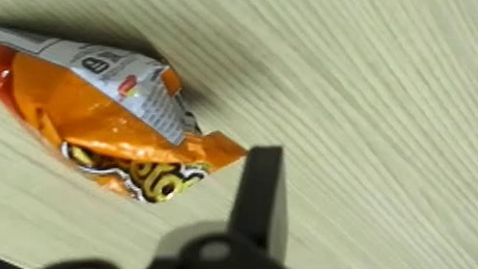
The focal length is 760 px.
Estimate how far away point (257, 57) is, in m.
0.371
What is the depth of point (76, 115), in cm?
31.0
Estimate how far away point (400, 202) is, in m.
0.500
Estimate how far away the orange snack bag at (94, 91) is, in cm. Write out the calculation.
Real size ~ 5.5 cm
Edge pixels: (45, 144), (133, 50)
Size in the image = sqrt((133 - 45)**2 + (144 - 50)**2) = 129 px
Distance = focal length * real size / size in the image = 760 * 5.5 / 129 = 32.4 cm
